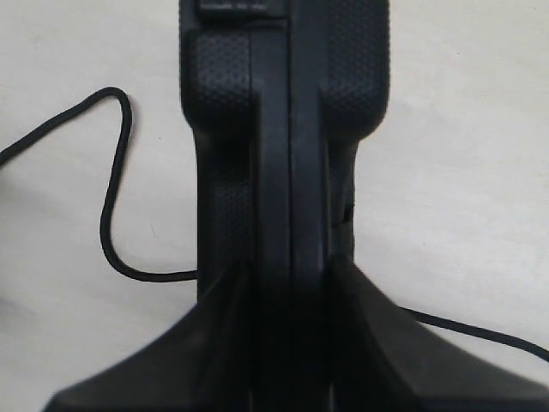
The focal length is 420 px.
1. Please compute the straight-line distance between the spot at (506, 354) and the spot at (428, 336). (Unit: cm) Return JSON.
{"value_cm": 29.2}
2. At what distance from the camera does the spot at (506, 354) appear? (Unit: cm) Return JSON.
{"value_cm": 31.1}
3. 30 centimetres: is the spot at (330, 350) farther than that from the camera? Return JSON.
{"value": false}
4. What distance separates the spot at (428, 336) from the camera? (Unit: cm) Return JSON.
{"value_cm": 7.4}
